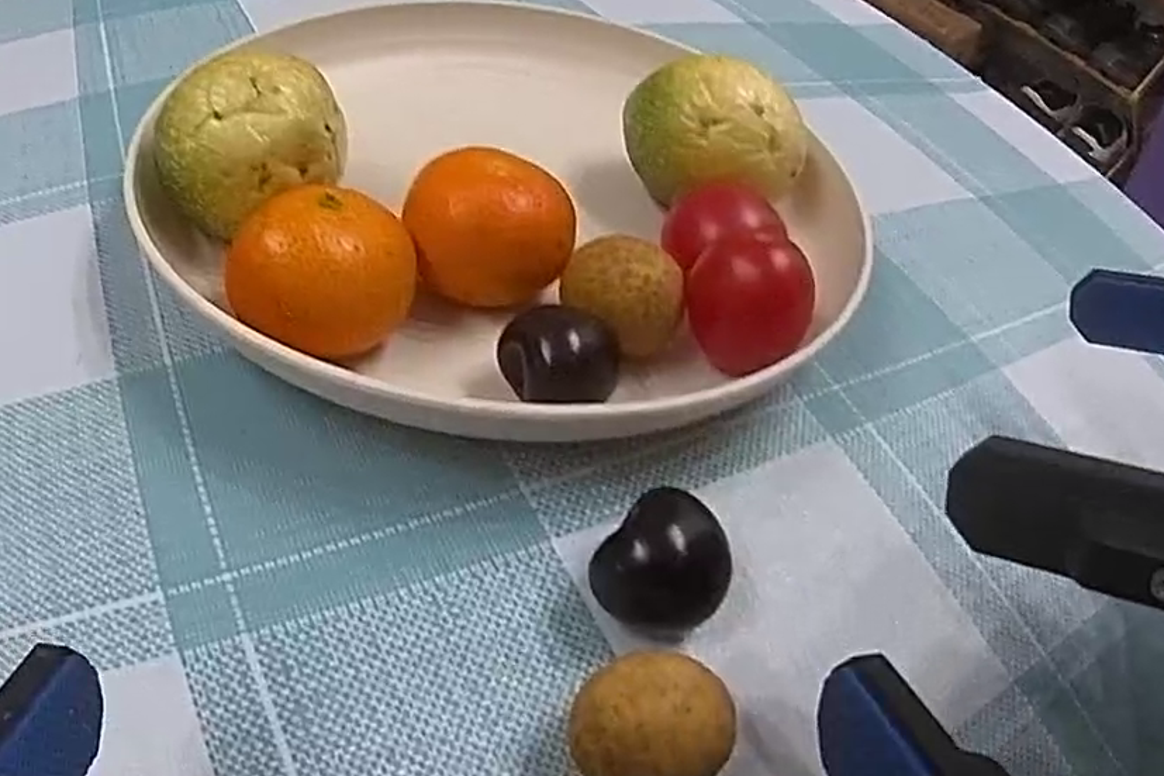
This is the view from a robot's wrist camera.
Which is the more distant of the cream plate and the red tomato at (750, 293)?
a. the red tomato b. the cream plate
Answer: b.
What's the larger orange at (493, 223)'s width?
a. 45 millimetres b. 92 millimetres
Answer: a.
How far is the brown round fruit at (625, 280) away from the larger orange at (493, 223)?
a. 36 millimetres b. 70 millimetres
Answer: a.
